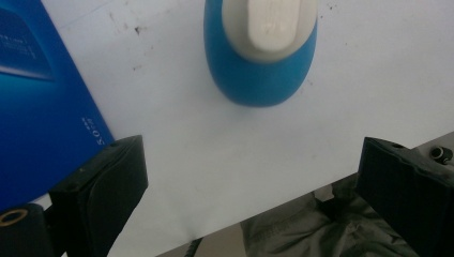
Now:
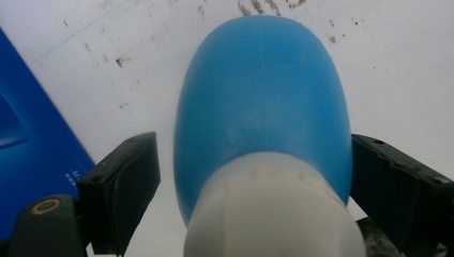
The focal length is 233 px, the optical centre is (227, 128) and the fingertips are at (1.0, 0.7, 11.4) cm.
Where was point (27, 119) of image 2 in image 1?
[54, 66]
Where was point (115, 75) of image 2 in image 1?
[132, 41]
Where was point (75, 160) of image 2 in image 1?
[89, 110]
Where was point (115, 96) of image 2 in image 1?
[130, 60]
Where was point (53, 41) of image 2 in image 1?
[82, 9]
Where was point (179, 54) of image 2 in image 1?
[189, 25]
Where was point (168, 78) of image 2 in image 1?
[178, 45]
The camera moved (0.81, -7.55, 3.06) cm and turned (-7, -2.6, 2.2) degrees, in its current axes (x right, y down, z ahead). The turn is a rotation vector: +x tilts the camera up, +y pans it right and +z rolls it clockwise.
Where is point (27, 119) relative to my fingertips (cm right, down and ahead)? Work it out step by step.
In image 1: (54, 66)
Lens distortion: small
Without the rotation = (54, 66) rotated by (7, 2.6, -2.2) degrees = (61, 44)
Disparity in y = 44 - 119 = -75 px
Pixels from centre = 44 - 128 = -84 px
Depth = (focal length * move down - pixels from centre * move ahead) / disparity = (233 * (-7.55) - (-84) * 3.06) / (-75) = (-1759.15 - (-257.04)) / (-75) = -1502.11 / (-75) = 20.0 cm
Right of the camera = (x - centre x) * depth / focal length = (27 - 227) * 20.0 / 233 = -17.2 cm
Down from the camera = (y - centre y) * depth / focal length = (119 - 128) * 20.0 / 233 = -0.8 cm
From the fingertips = (right, down, depth) - fingertips = (-17.2, -0.8, 20.0) - (1.0, 0.7, 11.4) = (-18.2, -1.5, 8.6) cm
Between the fingers? no
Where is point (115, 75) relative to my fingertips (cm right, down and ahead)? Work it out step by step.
In image 1: (132, 41)
Lens distortion: small
Without the rotation = (132, 41) rotated by (7, 2.6, -2.2) degrees = (135, 13)
Disparity in y = 13 - 75 = -62 px
Pixels from centre = 13 - 128 = -115 px
Depth = (focal length * move down - pixels from centre * move ahead) / disparity = (233 * (-7.55) - (-115) * 3.06) / (-62) = (-1759.15 - (-351.9)) / (-62) = -1407.25 / (-62) = 22.7 cm
Right of the camera = (x - centre x) * depth / focal length = (115 - 227) * 22.7 / 233 = -10.9 cm
Down from the camera = (y - centre y) * depth / focal length = (75 - 128) * 22.7 / 233 = -5.2 cm
From the fingertips = (right, down, depth) - fingertips = (-10.9, -5.2, 22.7) - (1.0, 0.7, 11.4) = (-11.9, -5.9, 11.3) cm
Between the fingers? no
